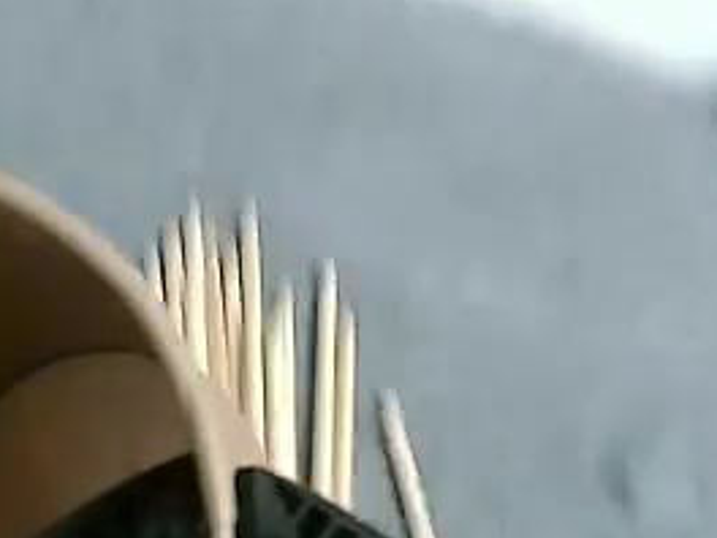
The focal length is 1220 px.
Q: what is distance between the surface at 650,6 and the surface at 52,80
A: roughly 28.5 centimeters
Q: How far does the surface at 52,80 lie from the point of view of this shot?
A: roughly 38.3 centimeters
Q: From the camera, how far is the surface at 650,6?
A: roughly 54.8 centimeters
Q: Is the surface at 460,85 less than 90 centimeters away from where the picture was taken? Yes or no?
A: yes
